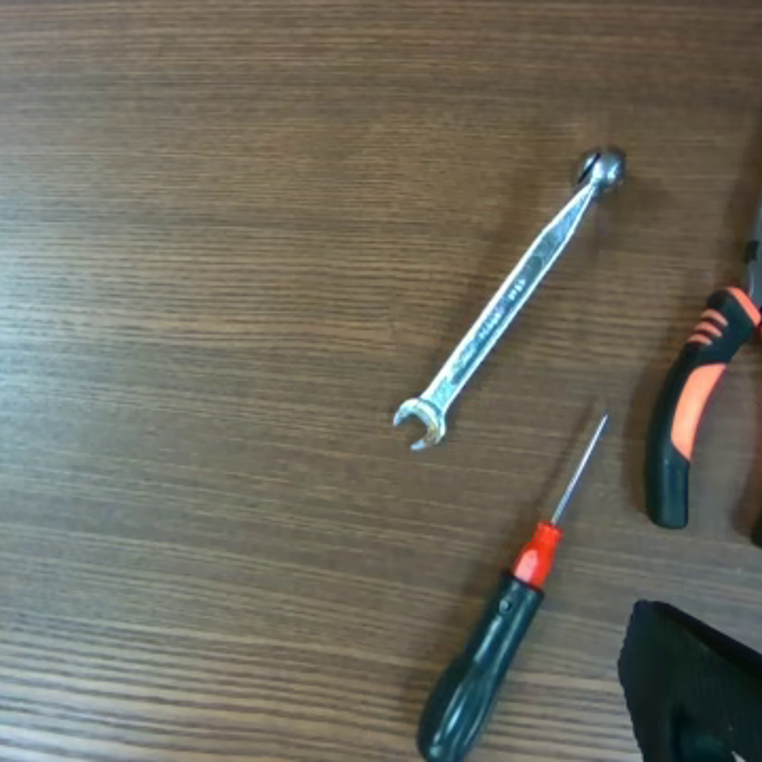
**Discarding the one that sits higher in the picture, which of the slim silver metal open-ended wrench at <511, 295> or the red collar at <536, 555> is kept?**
the red collar

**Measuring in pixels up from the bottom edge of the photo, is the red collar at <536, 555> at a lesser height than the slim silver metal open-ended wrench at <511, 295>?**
yes

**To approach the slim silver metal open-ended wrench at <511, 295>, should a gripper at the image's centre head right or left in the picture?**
right

